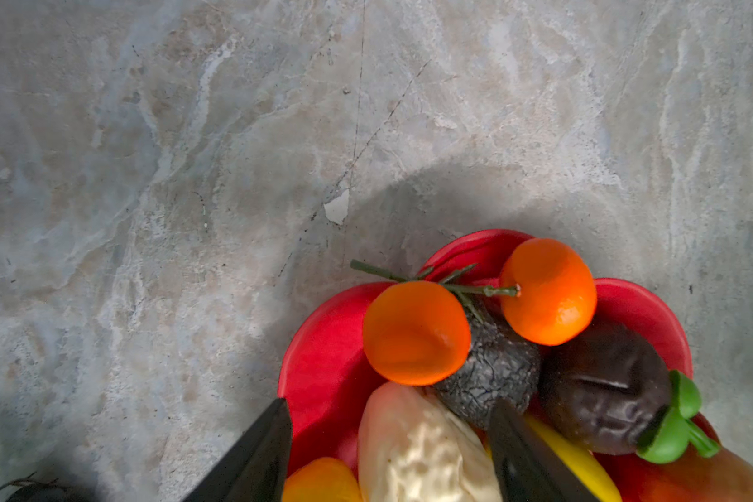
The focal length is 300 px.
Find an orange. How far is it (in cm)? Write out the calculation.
Location: (550, 312)
Edge pixels: (507, 320), (584, 262)
Apparent span = √((584 − 507)² + (320 − 262)²) = 96 px
Real span ≈ 3.9 cm
Distance from the camera = focal length × real span ÷ apparent span = 300 × 3.9 ÷ 96 = 12.2 cm
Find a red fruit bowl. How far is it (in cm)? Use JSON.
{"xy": [329, 380], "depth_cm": 15.8}
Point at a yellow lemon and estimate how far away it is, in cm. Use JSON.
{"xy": [323, 482], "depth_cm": 14.7}
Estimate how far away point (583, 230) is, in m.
0.198
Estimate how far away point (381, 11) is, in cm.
18.7
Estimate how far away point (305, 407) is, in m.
0.152
